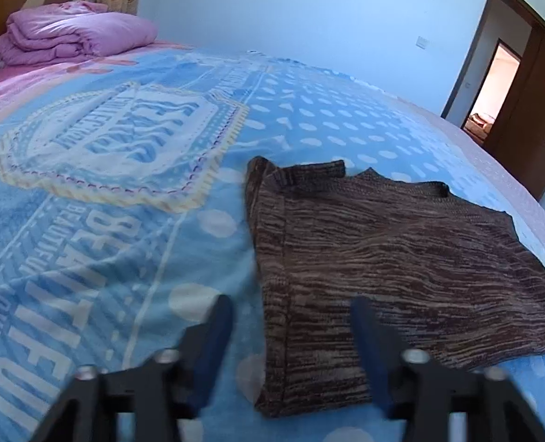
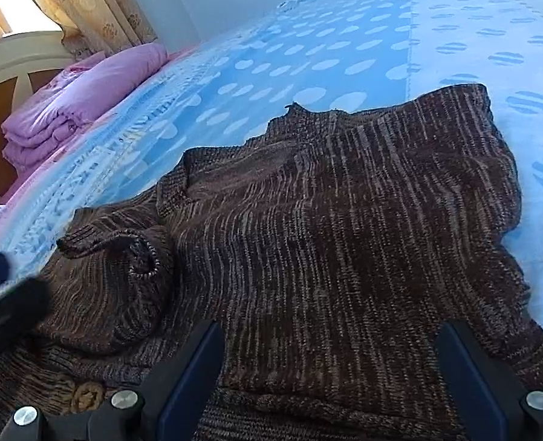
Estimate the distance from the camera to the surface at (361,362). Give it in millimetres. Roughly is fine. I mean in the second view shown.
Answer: 118 mm
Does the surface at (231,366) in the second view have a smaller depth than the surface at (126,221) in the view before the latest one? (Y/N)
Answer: Y
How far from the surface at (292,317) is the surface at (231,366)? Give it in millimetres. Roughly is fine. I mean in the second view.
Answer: 32 mm
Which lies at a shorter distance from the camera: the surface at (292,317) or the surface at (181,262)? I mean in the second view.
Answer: The surface at (292,317)
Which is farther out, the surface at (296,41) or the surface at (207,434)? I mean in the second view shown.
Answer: The surface at (296,41)
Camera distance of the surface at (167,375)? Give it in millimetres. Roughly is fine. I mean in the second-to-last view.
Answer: 66 mm
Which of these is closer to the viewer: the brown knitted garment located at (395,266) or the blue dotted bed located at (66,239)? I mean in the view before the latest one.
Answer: The blue dotted bed
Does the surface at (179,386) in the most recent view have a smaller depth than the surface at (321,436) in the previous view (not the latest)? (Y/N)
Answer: Y
